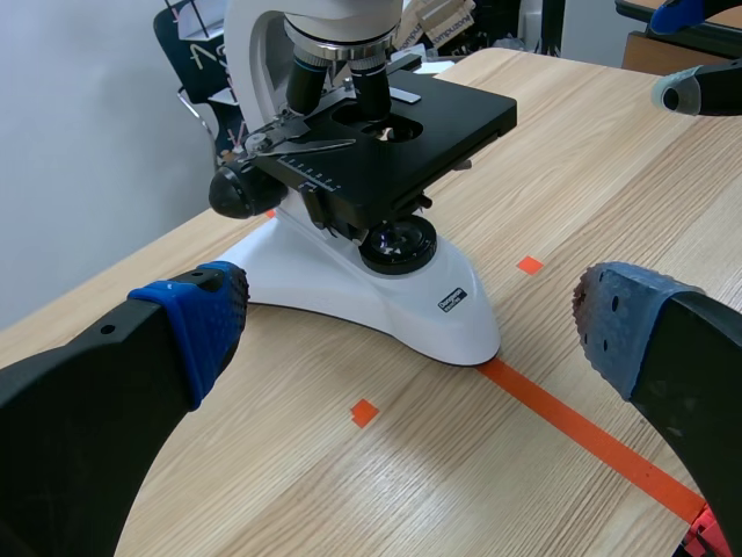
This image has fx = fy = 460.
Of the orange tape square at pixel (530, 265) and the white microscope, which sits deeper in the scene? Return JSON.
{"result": "orange tape square"}
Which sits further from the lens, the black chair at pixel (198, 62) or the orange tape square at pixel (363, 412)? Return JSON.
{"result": "black chair"}
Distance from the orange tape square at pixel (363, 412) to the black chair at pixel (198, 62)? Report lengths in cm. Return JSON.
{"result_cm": 116.9}
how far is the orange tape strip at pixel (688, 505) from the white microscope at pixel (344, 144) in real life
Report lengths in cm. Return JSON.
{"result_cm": 31.5}
